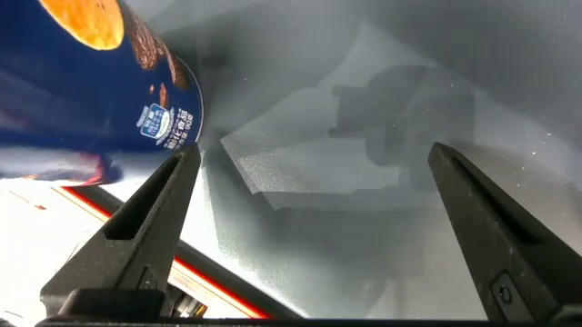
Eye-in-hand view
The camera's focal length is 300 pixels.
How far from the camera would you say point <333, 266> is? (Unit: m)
approximately 0.134 m
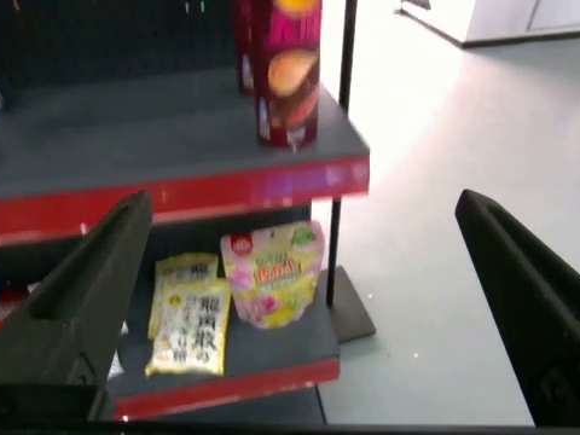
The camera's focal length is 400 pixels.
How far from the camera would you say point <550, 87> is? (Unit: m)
approximately 2.753 m
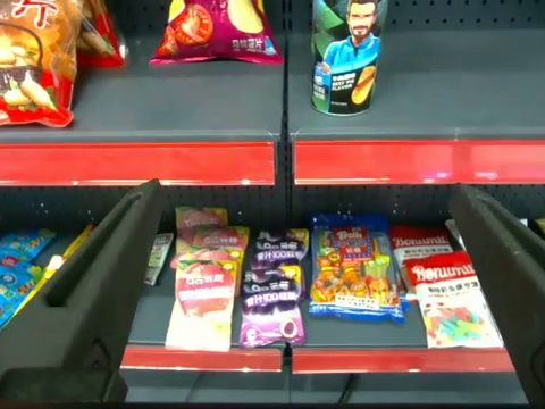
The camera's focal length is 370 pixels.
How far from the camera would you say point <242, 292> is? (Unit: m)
approximately 0.676 m
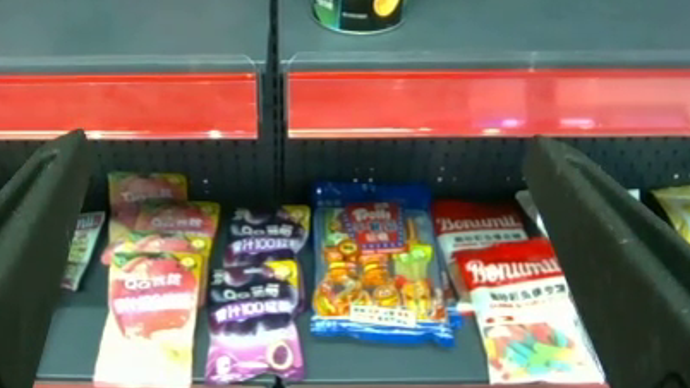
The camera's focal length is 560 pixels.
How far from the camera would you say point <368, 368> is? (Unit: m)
approximately 0.635 m
